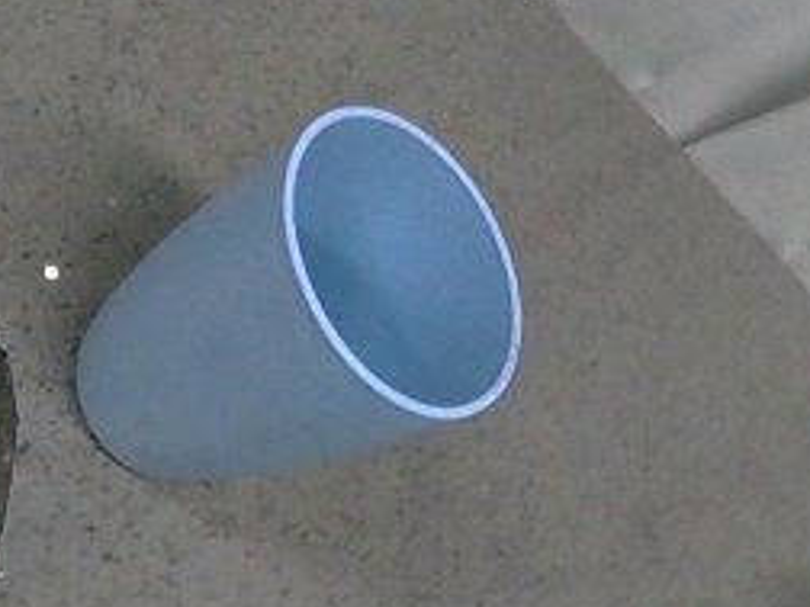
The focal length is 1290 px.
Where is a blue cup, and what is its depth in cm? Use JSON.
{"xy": [216, 361], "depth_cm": 29.3}
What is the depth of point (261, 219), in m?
0.283
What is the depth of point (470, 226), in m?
0.336
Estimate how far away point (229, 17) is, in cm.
45.9
